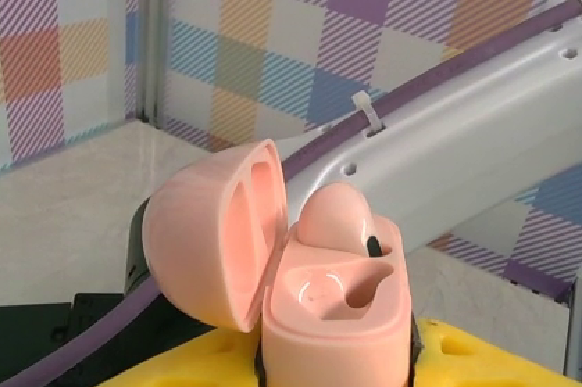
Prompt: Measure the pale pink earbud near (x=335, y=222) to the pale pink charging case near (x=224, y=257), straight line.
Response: Around 26 millimeters.

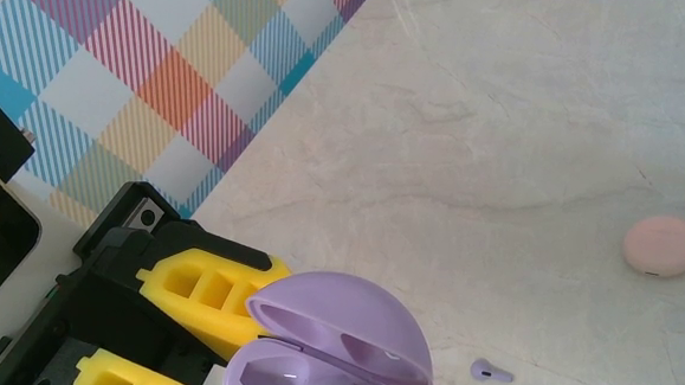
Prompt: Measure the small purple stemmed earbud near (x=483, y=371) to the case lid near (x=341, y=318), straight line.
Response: Around 330 millimeters.

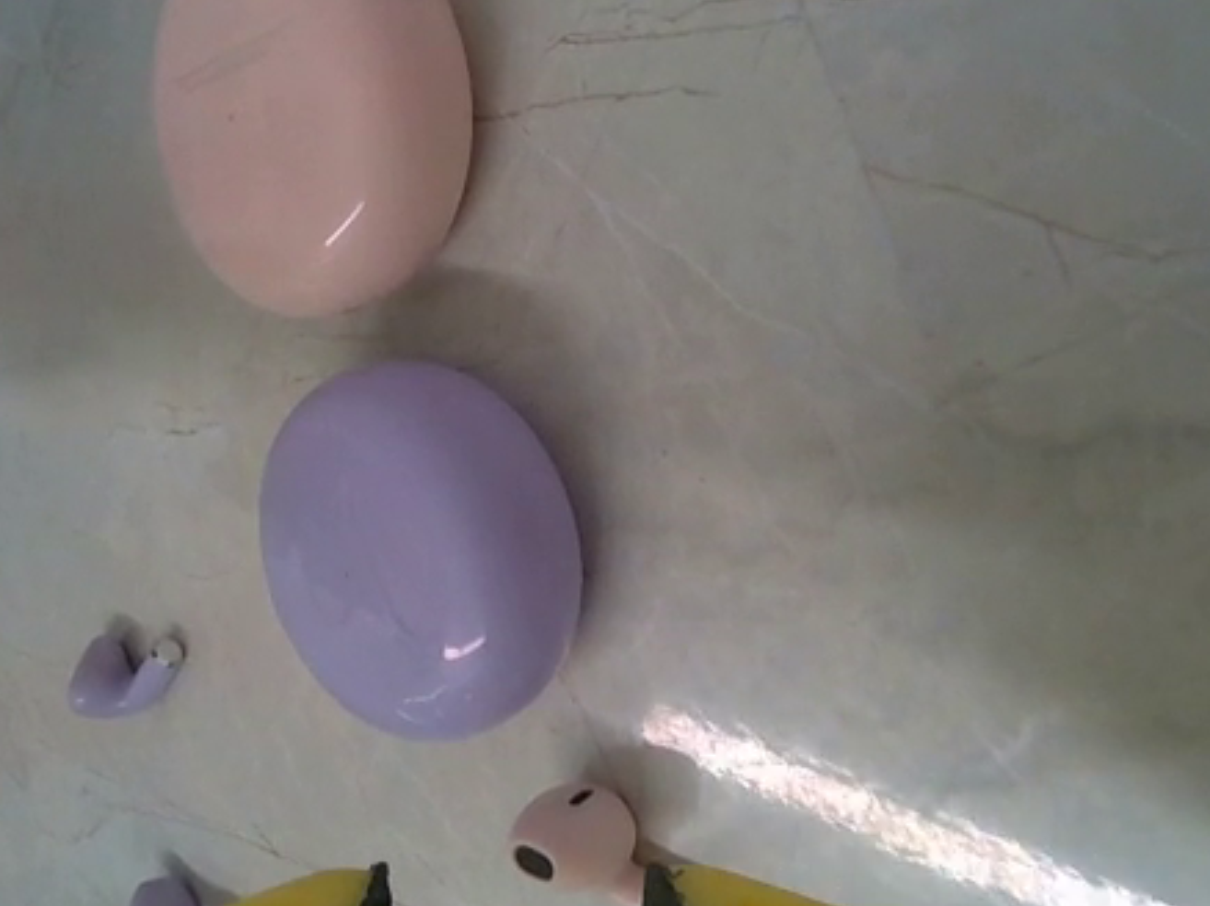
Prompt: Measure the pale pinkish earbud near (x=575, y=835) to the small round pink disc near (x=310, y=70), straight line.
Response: Around 95 millimeters.

